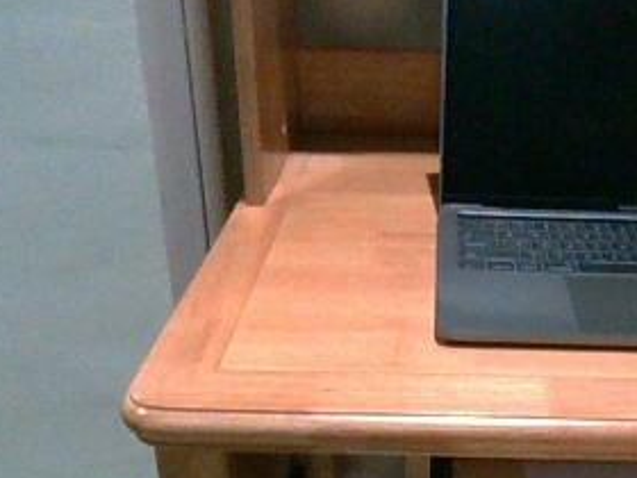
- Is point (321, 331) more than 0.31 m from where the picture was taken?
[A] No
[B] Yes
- [B] Yes
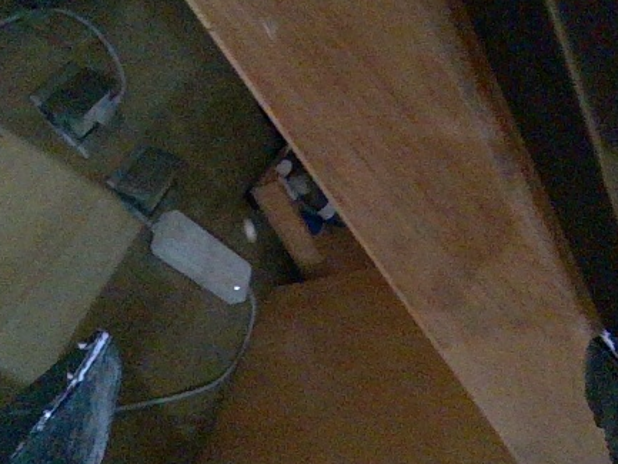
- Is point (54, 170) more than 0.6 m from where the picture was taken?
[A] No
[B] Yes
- [B] Yes
